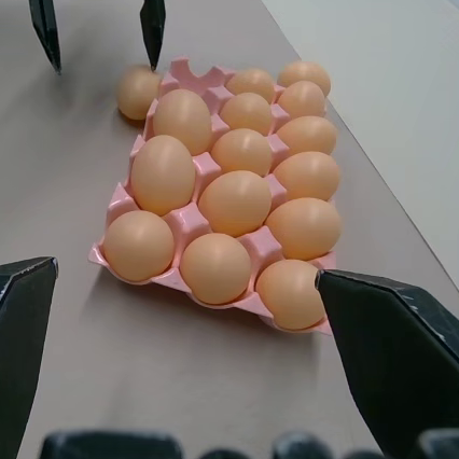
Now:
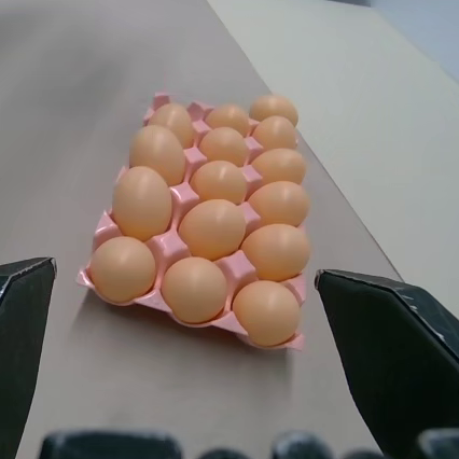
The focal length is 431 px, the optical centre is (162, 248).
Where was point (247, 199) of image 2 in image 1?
[272, 171]
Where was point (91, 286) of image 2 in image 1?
[104, 263]
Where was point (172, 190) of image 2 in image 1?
[193, 160]
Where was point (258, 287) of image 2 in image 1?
[284, 266]
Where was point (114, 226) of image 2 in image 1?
[130, 199]
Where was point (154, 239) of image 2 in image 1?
[172, 214]
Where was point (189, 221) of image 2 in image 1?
[209, 194]
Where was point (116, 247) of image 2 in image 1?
[132, 222]
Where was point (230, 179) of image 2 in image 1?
[254, 149]
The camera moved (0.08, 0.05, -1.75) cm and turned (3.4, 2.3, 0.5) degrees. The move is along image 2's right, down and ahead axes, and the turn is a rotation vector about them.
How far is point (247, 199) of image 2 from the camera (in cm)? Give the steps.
In image 1: (272, 171)
Lens distortion: small
Corrected for the turn = (272, 171) rotated by (-3.4, -2.3, -0.5) degrees = (252, 197)
Shift in x = 252 - 247 = 5 px, too small to triangulate
Estimated depth ~ 32.1 cm
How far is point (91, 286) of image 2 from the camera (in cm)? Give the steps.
In image 1: (104, 263)
Lens distortion: small
Corrected for the turn = (104, 263) rotated by (-3.4, -2.3, -0.5) degrees = (86, 289)
Shift in x = 86 - 91 = -5 px, too small to triangulate
Estimated depth ~ 23.8 cm
